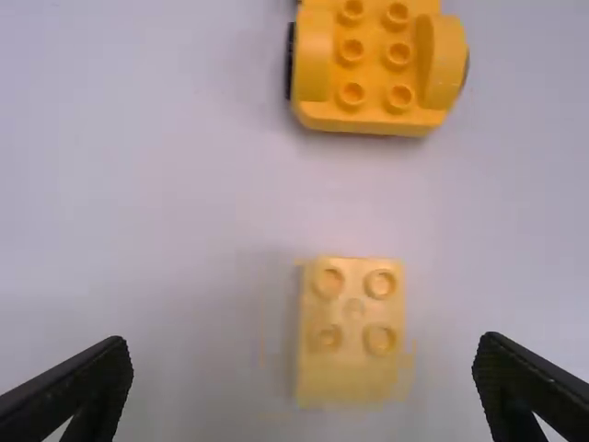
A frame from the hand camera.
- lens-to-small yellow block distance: 11 cm
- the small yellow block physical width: 3 cm
